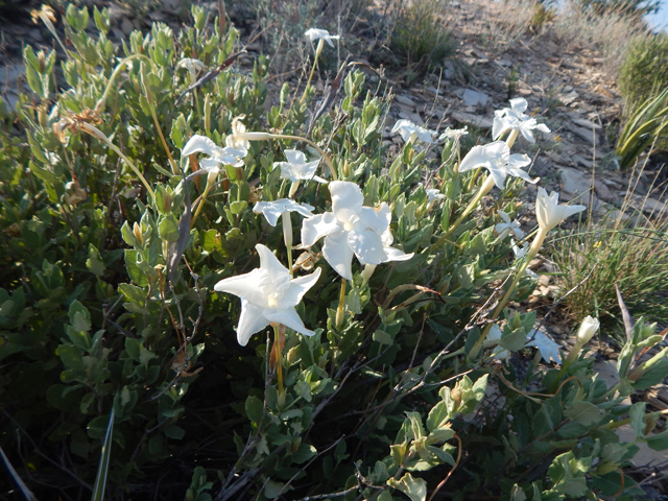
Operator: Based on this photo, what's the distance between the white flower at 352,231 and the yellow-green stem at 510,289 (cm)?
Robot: 14.2 centimeters
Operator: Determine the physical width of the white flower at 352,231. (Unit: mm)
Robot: Around 63 millimeters across.
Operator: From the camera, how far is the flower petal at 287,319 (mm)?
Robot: Close to 356 millimeters.
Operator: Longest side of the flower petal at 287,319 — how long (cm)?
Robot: close to 3.2 centimeters
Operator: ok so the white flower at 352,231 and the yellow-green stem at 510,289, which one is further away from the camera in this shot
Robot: It's the yellow-green stem.
